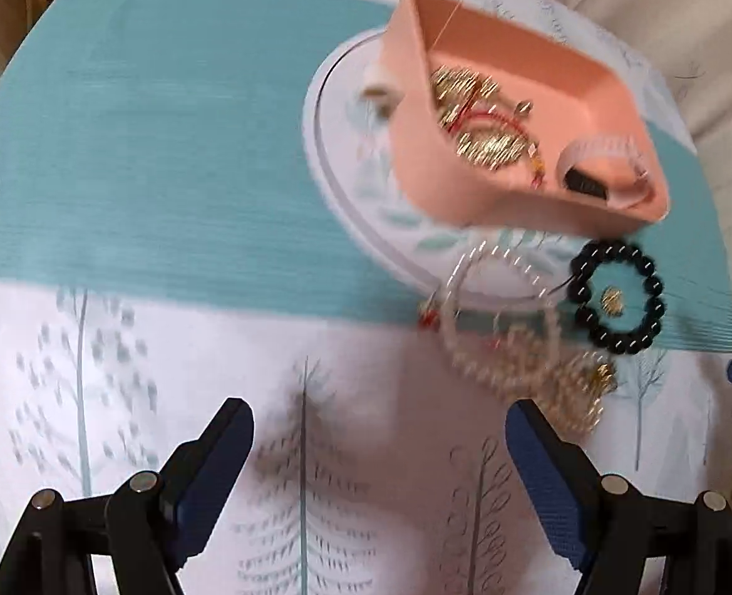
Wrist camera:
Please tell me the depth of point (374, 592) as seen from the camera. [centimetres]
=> 14.2 centimeters
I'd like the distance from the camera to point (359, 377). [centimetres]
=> 16.2 centimeters
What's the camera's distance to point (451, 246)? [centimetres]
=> 18.7 centimeters
